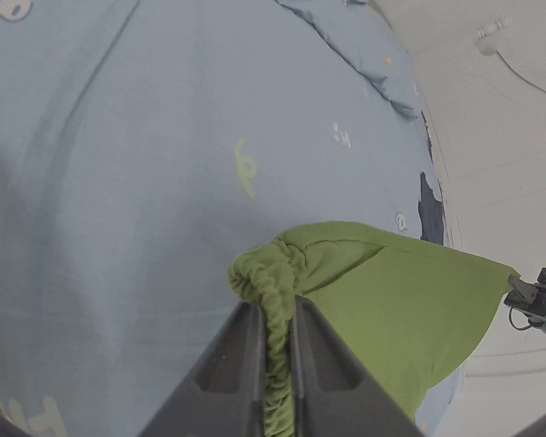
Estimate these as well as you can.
Who is nearer to the camera, point column 410, row 139 or point column 190, row 65?
[A] point column 410, row 139
[B] point column 190, row 65
B
What distance is point column 229, row 89 from the camera at?
[A] 85 millimeters
[B] 134 millimeters
[C] 328 millimeters
[D] 209 millimeters
D
Tell which is farther away: point column 190, row 40 or point column 424, row 97.
[A] point column 190, row 40
[B] point column 424, row 97
B
How far is point column 190, row 40 from point column 169, row 117?
[A] 89 millimeters
[B] 49 millimeters
A
the depth at point column 427, row 158?
[A] 394 millimeters
[B] 772 millimeters
B
